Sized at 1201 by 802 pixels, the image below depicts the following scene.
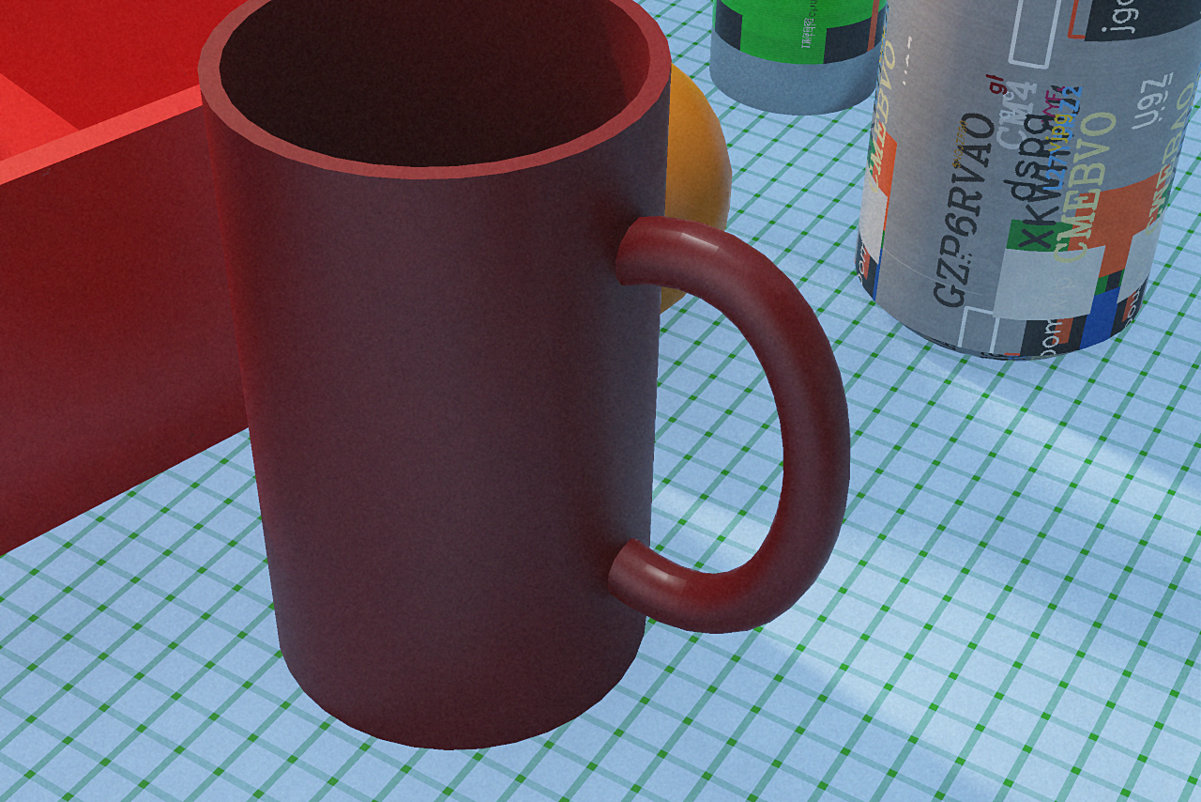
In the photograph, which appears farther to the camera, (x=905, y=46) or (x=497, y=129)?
(x=905, y=46)

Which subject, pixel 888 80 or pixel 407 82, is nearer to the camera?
pixel 407 82

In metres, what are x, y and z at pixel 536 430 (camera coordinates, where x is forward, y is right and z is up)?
(0.260, -0.009, -0.004)

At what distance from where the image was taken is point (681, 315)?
15.65 inches

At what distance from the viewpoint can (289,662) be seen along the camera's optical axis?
0.311 m

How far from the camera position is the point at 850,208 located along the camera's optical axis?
1.419 ft

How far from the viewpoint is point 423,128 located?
0.298 meters

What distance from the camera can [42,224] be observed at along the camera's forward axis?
0.306 meters

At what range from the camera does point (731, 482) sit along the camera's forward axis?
0.354 metres

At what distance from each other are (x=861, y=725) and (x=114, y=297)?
154mm

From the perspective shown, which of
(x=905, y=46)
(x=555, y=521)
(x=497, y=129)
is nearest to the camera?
(x=555, y=521)

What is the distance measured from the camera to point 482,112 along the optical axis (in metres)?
0.296

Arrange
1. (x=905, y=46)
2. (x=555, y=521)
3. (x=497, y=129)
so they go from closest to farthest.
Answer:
(x=555, y=521), (x=497, y=129), (x=905, y=46)

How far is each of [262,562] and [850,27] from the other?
0.215 metres

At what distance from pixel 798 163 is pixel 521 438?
209 millimetres

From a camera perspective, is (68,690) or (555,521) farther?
(68,690)

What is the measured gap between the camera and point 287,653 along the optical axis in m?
0.310

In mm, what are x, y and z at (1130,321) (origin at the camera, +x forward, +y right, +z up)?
(387, 115, 17)

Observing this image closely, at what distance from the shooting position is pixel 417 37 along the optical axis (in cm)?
28.7

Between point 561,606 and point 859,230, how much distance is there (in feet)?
0.480

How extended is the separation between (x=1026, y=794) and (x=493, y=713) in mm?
89

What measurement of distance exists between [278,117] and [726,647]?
122 millimetres

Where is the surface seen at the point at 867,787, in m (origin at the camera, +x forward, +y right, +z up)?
(0.295, 0.044, -0.064)
